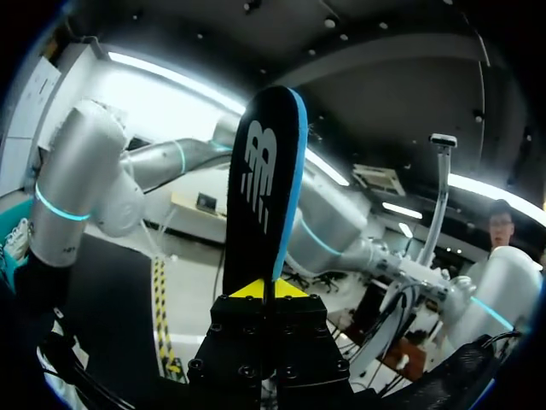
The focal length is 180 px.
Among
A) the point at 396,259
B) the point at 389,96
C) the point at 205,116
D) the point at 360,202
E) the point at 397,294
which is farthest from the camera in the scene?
the point at 360,202

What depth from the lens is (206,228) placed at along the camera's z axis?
3174mm

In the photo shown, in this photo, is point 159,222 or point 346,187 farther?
point 346,187

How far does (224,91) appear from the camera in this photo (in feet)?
7.756

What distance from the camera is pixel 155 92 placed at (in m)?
2.021

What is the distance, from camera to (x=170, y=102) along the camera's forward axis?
7.249 feet

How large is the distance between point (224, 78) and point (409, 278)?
3.278 m

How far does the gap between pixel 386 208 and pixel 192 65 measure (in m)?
6.257

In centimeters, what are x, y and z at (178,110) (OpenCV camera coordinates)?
(-152.1, -160.3, 232.4)

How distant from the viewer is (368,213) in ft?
16.975

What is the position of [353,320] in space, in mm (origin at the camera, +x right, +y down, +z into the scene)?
(507, 695, 887)

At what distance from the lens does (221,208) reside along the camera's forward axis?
308.8 centimetres

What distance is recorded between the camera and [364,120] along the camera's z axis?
266.4 cm

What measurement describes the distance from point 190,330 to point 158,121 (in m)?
2.868

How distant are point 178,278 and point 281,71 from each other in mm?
3249

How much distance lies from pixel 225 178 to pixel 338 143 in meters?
2.699

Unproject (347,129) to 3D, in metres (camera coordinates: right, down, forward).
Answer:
(1.549, -1.644, 3.226)

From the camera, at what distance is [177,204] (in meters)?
2.254

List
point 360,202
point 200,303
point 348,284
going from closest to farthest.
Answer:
point 200,303
point 348,284
point 360,202

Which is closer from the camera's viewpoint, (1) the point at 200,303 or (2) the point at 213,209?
(1) the point at 200,303

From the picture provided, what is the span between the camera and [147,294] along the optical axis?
495 millimetres

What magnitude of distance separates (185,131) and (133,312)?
2.808 meters

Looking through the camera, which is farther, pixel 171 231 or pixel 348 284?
pixel 348 284
